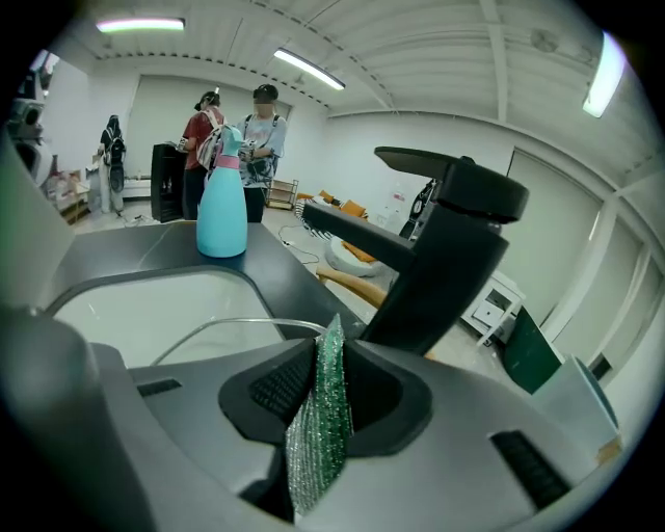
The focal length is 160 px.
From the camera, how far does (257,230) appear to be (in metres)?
0.352

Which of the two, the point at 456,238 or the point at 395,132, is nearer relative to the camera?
the point at 456,238

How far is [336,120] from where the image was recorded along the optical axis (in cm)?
322.7

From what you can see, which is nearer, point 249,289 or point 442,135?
point 249,289

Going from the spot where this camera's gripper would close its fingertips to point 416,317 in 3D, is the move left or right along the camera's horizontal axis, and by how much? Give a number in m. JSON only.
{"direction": "right", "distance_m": 0.058}

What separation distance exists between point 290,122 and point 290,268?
456.6cm

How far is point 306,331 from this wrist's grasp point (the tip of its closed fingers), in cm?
6.4

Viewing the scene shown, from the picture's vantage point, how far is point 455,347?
130.2 cm

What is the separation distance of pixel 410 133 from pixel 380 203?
141.1 centimetres

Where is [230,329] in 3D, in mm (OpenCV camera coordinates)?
(-109, 72, 140)

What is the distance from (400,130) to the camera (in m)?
2.229

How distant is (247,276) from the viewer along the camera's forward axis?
208 mm

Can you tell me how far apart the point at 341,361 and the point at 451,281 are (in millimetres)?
81

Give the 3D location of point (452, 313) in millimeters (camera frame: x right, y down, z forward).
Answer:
(70, 30, 76)

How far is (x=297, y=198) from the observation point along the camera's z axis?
154.88 inches

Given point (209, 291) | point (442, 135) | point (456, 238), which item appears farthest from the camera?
point (442, 135)

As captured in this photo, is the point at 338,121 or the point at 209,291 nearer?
the point at 209,291

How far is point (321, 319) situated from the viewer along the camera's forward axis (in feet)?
0.606

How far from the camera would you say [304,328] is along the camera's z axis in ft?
0.538

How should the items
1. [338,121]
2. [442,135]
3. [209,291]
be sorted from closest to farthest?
[209,291]
[442,135]
[338,121]

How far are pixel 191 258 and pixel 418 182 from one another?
113.84 inches

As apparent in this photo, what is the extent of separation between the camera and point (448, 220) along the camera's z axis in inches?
2.97

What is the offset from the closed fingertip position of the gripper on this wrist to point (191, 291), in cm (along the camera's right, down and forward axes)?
(-17.5, -1.5, 5.2)

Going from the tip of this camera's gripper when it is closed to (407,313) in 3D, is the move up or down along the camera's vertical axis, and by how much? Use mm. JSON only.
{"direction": "up", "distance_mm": 21}

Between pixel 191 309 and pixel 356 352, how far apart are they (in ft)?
0.617

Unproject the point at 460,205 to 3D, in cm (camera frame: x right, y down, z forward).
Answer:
(7.3, -3.3, 7.2)

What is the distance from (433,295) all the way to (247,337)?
0.170m
